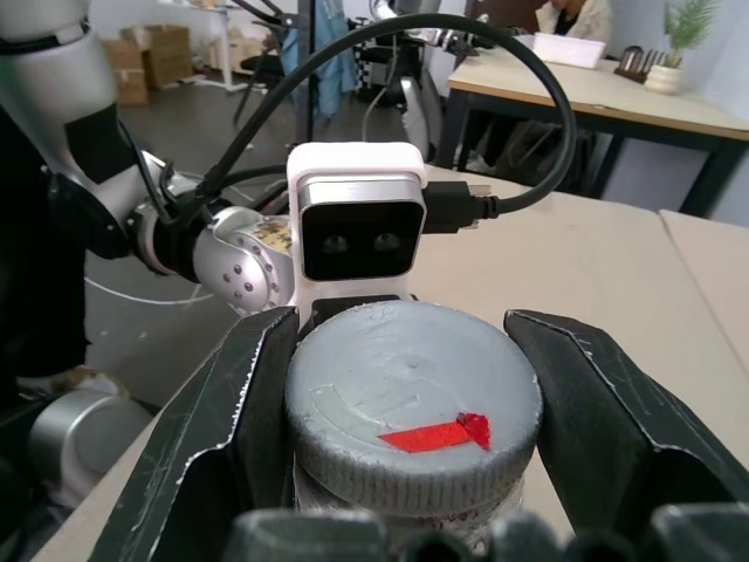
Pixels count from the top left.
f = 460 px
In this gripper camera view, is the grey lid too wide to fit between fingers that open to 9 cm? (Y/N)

N

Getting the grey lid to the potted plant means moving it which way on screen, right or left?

right

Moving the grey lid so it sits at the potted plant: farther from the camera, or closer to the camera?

farther

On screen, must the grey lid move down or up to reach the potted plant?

up

